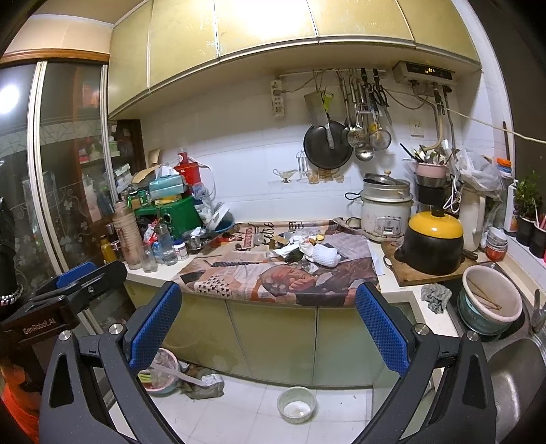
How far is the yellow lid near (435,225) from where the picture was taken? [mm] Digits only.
535
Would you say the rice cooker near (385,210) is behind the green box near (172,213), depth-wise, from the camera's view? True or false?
false
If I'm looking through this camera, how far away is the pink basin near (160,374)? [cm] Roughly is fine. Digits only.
92
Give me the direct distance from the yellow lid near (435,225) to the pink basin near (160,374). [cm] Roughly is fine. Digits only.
157
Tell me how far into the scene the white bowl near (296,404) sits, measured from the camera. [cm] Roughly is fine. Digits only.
82
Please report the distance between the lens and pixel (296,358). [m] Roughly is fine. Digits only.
0.80
